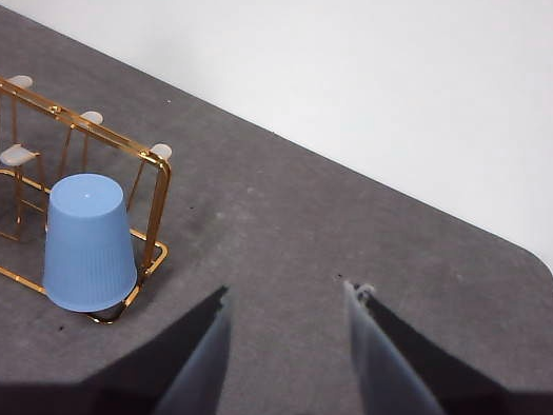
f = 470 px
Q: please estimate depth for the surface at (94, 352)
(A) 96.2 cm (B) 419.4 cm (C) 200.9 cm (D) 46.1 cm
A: D
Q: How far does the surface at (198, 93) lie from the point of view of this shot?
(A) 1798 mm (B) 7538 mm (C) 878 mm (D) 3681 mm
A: C
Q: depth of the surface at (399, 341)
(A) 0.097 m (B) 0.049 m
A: A
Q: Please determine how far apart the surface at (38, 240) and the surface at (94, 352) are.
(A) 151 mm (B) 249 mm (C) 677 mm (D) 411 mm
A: A
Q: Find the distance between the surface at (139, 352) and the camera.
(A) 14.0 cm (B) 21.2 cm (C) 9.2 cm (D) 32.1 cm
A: C
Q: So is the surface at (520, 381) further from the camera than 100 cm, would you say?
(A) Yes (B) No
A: B
